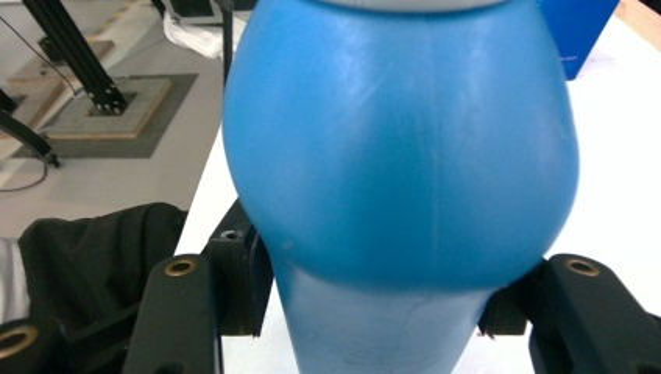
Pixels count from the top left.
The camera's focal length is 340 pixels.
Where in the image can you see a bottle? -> (x=398, y=164)
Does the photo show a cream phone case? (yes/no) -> no
